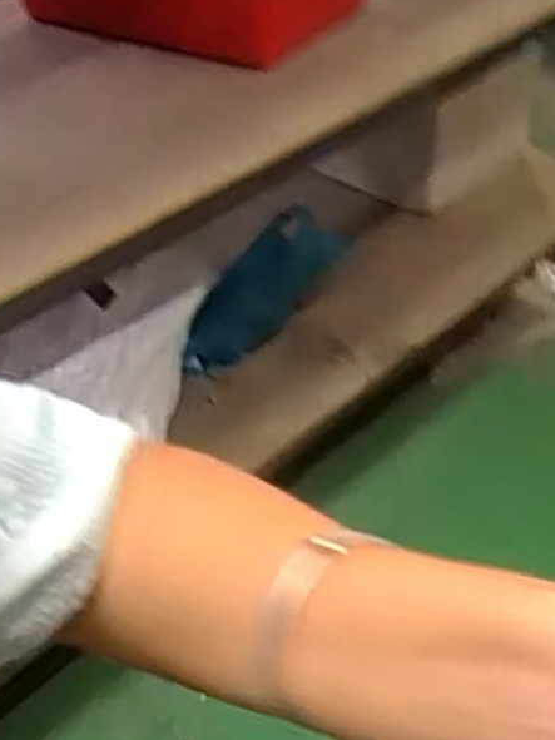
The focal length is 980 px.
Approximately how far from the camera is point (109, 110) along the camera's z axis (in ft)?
4.283

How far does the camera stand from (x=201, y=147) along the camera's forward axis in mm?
1231

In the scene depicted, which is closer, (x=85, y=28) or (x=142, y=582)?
(x=142, y=582)

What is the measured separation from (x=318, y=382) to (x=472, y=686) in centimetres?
111.7

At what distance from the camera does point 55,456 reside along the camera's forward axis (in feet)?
1.062

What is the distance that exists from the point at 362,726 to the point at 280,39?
3.145 ft

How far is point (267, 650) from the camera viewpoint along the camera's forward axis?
0.905 ft

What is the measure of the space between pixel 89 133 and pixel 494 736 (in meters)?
1.218

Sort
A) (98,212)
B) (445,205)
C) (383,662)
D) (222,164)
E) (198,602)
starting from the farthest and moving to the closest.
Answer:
(445,205) → (222,164) → (98,212) → (198,602) → (383,662)

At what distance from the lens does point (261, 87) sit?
116.3cm

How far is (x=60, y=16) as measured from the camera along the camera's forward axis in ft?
4.274

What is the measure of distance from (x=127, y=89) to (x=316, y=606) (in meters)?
1.118

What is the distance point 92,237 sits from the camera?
3.286ft

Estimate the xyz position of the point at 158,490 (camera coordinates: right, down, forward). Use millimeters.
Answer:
(-41, 41, 334)

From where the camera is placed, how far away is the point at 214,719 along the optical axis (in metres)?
1.136

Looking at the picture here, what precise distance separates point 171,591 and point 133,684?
0.943 m

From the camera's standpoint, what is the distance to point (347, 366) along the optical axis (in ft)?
4.351

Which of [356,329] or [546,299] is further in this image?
[546,299]

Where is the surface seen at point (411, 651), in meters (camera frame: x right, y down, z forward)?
(0.034, 0.071, 0.242)

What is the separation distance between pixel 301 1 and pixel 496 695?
0.977 meters

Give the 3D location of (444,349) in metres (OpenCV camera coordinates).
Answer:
(0.275, -0.032, 1.622)

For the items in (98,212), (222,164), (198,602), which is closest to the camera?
(198,602)

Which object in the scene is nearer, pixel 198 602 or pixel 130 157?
pixel 198 602
